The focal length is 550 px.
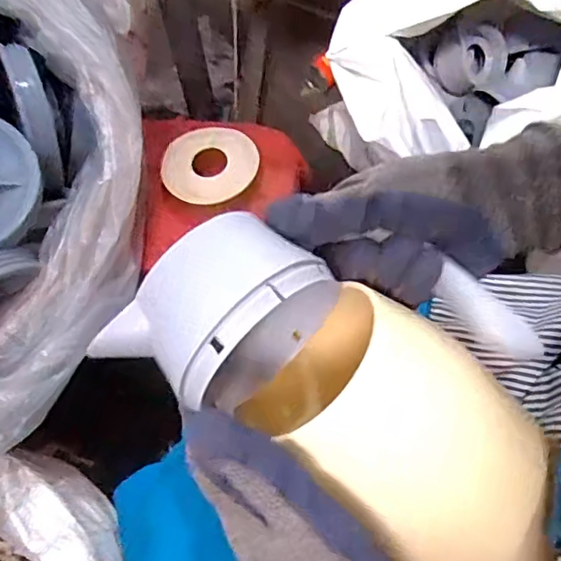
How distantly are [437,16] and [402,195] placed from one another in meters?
0.42

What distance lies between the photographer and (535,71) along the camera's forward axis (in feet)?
2.50

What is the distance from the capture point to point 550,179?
0.909ft

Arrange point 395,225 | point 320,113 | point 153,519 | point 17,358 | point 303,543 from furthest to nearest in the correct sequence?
point 320,113, point 17,358, point 153,519, point 395,225, point 303,543

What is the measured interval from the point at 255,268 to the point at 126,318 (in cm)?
6.5

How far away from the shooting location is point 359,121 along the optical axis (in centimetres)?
61.9

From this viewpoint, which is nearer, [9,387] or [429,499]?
[429,499]

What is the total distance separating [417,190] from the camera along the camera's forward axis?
0.28 metres

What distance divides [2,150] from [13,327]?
149mm

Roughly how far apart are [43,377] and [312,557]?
27.3 centimetres

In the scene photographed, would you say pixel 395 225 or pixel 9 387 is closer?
pixel 395 225

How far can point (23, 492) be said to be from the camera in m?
0.40

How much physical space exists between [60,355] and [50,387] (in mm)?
25

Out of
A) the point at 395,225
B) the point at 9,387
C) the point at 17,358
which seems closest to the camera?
the point at 395,225

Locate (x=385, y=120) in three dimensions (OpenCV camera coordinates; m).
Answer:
(0.113, -0.172, 0.592)

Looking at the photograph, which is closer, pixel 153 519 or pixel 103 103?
pixel 153 519

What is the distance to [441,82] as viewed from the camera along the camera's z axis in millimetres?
843

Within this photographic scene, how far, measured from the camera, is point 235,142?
0.57 m

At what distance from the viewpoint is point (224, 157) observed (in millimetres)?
565

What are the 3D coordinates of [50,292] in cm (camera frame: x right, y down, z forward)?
(-19.1, 1.0, 45.7)

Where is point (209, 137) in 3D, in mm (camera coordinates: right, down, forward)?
(-75, -151, 583)

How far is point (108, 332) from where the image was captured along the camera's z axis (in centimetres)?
25.9

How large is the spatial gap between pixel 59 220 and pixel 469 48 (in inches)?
25.51
